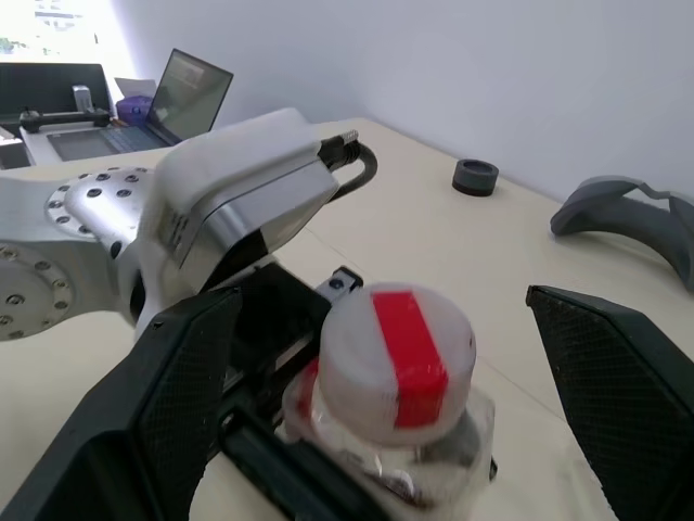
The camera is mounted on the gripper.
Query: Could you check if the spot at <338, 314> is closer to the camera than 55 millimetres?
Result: no
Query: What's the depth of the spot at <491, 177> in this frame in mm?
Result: about 633 millimetres
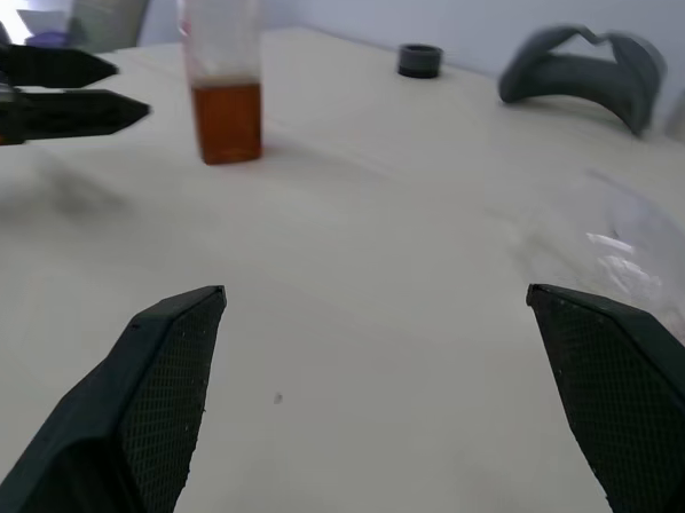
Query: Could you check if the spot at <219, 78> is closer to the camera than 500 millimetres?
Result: yes
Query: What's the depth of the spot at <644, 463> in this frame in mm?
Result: about 66 millimetres
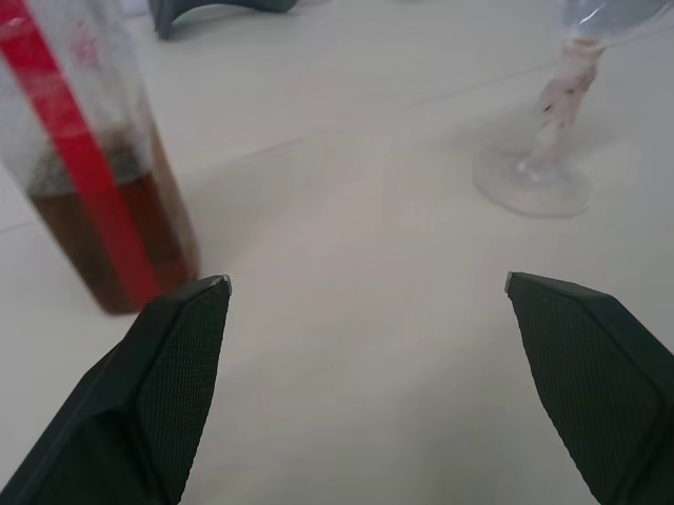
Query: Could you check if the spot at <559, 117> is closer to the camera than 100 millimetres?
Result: no
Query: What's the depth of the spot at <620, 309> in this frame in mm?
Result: about 73 millimetres
